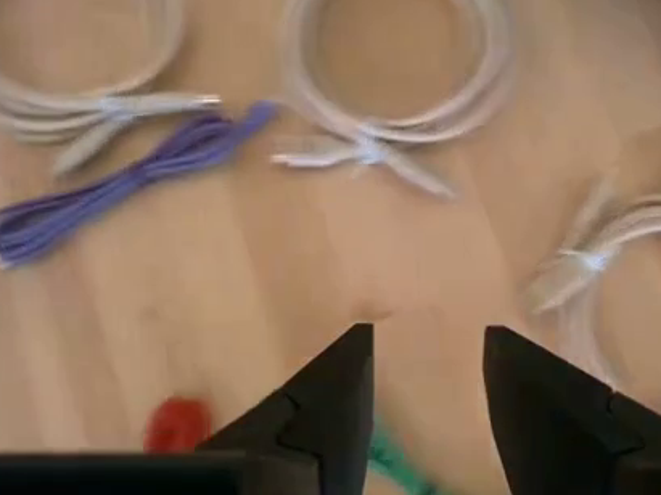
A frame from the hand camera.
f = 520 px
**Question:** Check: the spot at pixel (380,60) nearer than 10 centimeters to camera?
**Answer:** No.

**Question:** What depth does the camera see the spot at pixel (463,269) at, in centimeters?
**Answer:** Around 30.2 centimeters.

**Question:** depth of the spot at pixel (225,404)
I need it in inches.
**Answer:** Around 11.9 inches.

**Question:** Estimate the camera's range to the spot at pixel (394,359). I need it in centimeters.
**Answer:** Around 29.8 centimeters.

